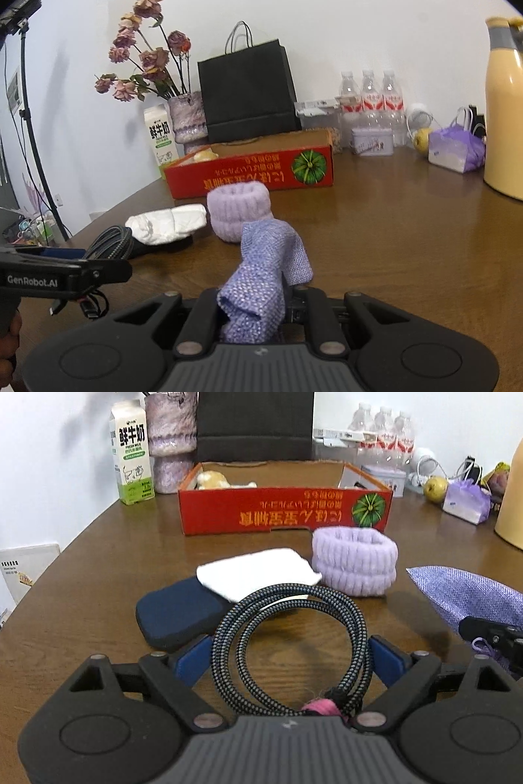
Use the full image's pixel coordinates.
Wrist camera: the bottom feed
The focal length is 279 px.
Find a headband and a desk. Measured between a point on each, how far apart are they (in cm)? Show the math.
Headband: pixel (354, 561), depth ≈ 26.1 cm
Desk: pixel (105, 591), depth ≈ 27.4 cm
Difference in the image plane ≈ 27.9 cm
Depth difference = 27.4 - 26.1 = 1.3 cm
Distance = √(difference in the image plane² + depth difference²) = √(27.9² + 1.3²) = 27.9 cm
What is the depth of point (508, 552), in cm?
42.1
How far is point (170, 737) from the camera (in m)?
0.050
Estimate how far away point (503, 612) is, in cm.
16.2
